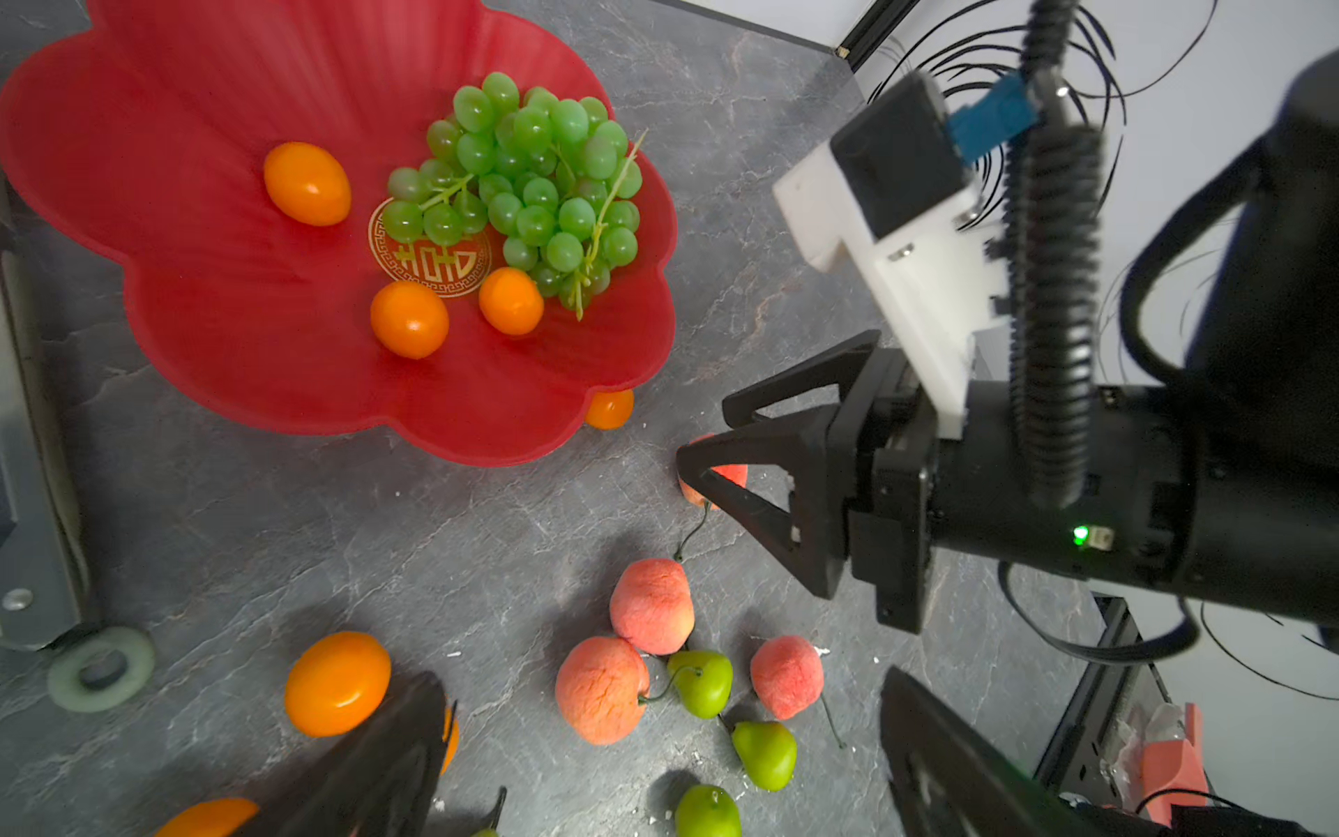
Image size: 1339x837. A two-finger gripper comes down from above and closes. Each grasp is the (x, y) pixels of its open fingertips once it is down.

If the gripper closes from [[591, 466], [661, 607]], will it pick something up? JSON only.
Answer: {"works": false, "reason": "finger_hits_object"}

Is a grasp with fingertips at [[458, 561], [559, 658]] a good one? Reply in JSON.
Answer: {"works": false, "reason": "finger_hits_object"}

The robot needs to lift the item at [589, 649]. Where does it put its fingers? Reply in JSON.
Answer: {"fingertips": [[582, 568], [659, 720]]}

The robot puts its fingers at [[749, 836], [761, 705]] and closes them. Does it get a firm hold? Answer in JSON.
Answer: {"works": false, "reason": "blocked"}

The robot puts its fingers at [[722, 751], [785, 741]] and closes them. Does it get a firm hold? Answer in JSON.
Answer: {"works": true}

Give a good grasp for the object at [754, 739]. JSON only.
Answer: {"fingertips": [[705, 767], [800, 738]]}

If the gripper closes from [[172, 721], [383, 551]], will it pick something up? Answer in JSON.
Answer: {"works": false, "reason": "misses"}

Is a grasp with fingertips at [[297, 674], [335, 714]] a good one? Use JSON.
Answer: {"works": false, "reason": "too_narrow"}

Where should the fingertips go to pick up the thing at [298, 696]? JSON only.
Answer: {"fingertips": [[271, 645], [407, 701]]}

